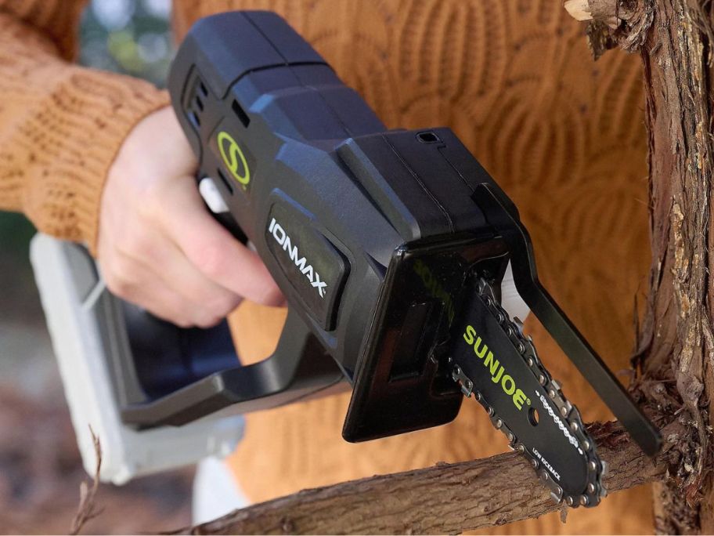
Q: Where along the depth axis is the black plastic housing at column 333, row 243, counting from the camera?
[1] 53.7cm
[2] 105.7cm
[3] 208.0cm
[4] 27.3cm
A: [1] 53.7cm
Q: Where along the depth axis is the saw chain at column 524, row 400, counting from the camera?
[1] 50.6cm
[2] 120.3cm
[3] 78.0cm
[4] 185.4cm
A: [1] 50.6cm
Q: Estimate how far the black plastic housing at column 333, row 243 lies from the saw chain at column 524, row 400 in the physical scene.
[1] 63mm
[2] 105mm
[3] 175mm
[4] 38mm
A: [2] 105mm
